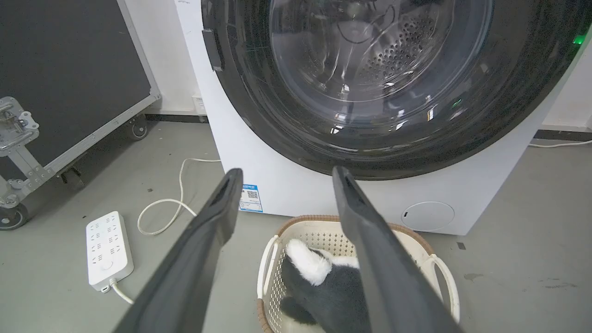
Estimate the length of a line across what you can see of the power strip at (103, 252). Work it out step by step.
Actual size ≈ 11.2 cm
Endpoints: (87, 256), (129, 247)
Apparent size = √((129 − 87)² + (256 − 247)²) = 43 px
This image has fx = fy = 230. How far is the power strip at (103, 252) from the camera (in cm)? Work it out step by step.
Depth = focal length × actual size ÷ apparent size = 230 × 11.2 ÷ 43 = 59.9 cm
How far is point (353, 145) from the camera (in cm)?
40.3
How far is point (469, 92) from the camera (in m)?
0.315
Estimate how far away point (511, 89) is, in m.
0.291
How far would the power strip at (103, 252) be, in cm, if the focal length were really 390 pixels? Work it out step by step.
Depth = focal length × actual size ÷ apparent size = 390 × 11.2 ÷ 43 = 101.6 cm
